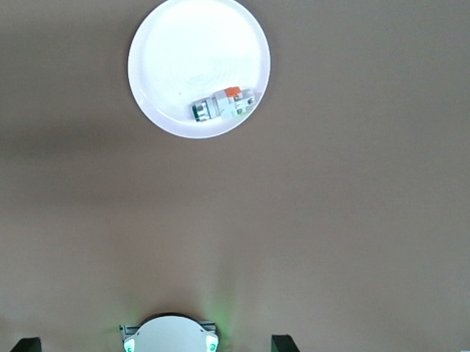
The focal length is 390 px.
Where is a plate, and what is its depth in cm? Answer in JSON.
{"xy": [201, 45], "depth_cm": 50.0}
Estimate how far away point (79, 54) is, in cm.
50.4
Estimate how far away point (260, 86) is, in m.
0.52
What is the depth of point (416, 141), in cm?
57.9
